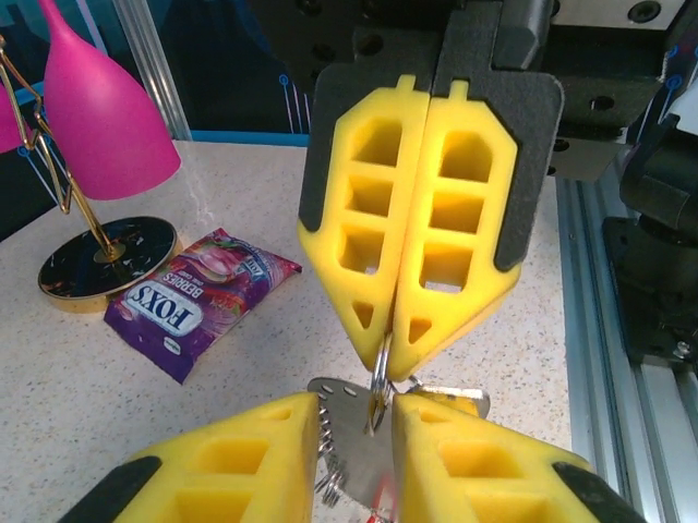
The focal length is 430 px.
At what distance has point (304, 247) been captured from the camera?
0.099m

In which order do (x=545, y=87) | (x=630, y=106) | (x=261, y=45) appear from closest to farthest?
(x=545, y=87), (x=630, y=106), (x=261, y=45)

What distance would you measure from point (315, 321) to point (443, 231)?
0.325 m

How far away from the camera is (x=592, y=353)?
0.349 meters

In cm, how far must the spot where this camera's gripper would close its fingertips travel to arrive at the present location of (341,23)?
9.3

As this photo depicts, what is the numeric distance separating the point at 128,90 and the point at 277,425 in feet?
1.058

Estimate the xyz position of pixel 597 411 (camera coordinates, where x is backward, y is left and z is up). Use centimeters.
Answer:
(-31.0, -18.3, -11.1)

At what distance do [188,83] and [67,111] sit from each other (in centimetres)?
55.5

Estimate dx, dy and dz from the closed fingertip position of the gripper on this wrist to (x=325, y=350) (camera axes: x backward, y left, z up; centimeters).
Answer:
(-28.4, 2.2, -4.5)

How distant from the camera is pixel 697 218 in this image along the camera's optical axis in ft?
0.985

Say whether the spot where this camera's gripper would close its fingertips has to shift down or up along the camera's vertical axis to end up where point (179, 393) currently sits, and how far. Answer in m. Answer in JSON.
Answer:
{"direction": "down", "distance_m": 0.078}

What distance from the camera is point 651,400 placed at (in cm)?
31.0

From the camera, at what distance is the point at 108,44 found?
27.61 inches

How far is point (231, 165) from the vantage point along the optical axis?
2.263 feet

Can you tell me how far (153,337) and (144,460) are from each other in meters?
0.362

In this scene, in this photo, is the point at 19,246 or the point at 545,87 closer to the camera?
the point at 545,87

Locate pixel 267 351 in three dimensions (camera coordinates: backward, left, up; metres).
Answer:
(-0.383, 0.073, -0.082)

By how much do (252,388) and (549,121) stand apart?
32.4 cm

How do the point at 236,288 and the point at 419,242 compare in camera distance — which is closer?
the point at 419,242

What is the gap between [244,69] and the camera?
73.9 cm

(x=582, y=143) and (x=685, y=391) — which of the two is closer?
(x=582, y=143)

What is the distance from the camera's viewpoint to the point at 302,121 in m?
0.766

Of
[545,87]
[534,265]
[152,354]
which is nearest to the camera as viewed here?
[545,87]

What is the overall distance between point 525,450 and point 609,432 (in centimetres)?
29.6

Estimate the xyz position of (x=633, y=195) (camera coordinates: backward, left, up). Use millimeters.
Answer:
(-334, -226, 52)

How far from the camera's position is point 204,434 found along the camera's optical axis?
72mm

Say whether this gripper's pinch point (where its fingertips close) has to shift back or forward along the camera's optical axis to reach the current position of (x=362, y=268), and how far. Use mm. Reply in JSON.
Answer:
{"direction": "forward", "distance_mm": 18}
